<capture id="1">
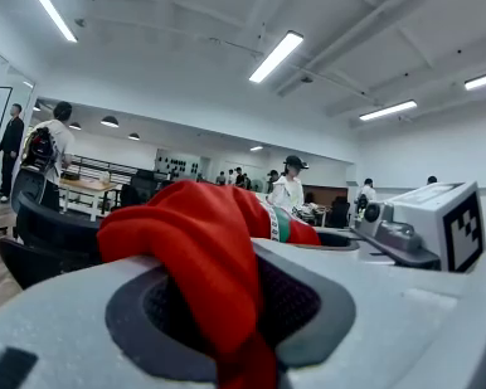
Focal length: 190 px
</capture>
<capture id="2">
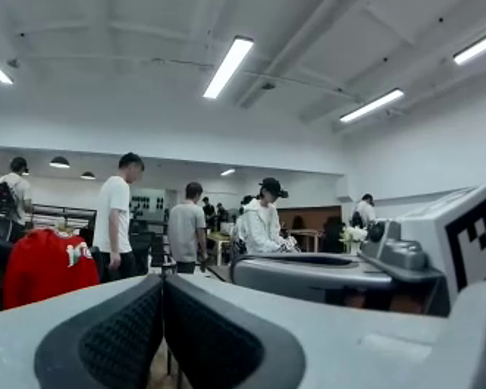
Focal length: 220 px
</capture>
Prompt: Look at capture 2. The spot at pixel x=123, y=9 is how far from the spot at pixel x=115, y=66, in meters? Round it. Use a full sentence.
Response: In the real scene, the spot at pixel x=115, y=66 and the spot at pixel x=123, y=9 are separated by 1.4 metres, point to point.

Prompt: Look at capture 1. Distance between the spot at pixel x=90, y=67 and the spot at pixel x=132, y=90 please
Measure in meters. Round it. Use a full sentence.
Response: The distance of the spot at pixel x=90, y=67 from the spot at pixel x=132, y=90 is about 1.2 metres.

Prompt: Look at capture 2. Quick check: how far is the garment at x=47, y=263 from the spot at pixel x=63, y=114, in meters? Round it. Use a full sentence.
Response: The distance of the garment at x=47, y=263 from the spot at pixel x=63, y=114 is about 4.4 metres.

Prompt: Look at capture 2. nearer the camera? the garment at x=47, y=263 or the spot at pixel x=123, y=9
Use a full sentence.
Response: Looking at the garment at x=47, y=263 and the spot at pixel x=123, y=9, what sits nearer the lens is the garment at x=47, y=263.

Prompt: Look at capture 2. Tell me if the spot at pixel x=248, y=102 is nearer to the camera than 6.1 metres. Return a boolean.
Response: true

